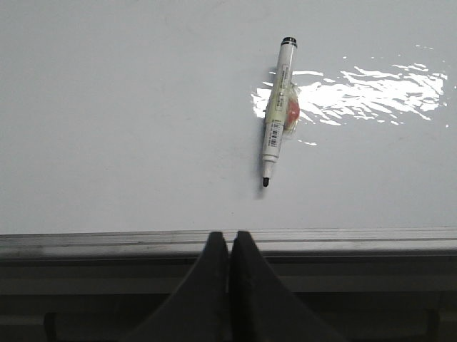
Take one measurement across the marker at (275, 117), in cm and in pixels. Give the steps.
Real span ≈ 13.6 cm
Edges: (265, 186), (288, 37)
Span in pixels = √((288 - 265)² + (186 - 37)²) = 151 px
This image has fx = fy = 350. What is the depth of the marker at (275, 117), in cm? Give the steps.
Depth = focal length × real span / span in pixels = 350 × 13.6 / 151 = 31.5 cm
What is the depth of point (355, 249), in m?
0.287
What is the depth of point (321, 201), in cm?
30.0
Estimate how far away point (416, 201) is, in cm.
30.1
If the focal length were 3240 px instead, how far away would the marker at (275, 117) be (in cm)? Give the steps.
Depth = focal length × real span / span in pixels = 3240 × 13.6 / 151 = 291.8 cm
